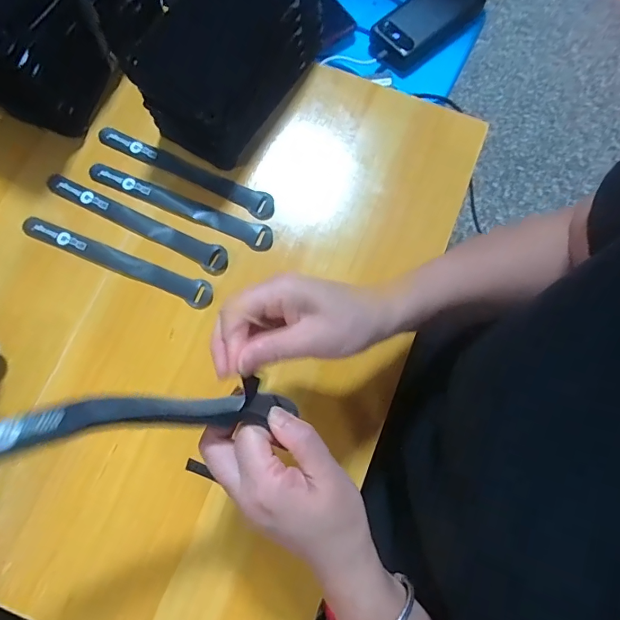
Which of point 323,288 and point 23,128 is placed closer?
point 323,288

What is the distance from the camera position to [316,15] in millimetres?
454

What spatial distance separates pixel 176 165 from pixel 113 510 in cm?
34.0

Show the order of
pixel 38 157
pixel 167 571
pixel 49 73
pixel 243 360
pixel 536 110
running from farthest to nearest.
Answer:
pixel 536 110 → pixel 38 157 → pixel 49 73 → pixel 167 571 → pixel 243 360

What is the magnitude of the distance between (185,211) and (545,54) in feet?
4.910

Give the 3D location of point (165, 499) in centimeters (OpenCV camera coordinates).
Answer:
(-13.1, 17.2, 38.7)

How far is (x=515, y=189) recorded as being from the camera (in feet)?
3.666

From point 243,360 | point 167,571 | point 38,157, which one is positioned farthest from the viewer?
point 38,157

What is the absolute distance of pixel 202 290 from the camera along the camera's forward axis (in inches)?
16.44

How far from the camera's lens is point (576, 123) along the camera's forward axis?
1310 mm

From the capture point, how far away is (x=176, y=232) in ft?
1.408

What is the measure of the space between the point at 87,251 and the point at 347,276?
0.864ft

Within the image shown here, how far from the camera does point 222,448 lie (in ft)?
0.850

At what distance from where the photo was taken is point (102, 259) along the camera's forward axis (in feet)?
1.395

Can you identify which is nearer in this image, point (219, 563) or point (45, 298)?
point (219, 563)

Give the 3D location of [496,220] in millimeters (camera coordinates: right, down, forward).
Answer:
(469, -224, 1071)

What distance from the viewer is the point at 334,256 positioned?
0.439 meters

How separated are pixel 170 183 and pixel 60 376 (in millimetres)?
216

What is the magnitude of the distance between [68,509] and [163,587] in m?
0.109

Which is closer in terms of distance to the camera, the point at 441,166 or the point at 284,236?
the point at 284,236

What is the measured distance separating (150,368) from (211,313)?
0.245 ft

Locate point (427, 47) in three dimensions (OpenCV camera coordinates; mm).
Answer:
(170, -379, 616)

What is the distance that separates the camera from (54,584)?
353 millimetres
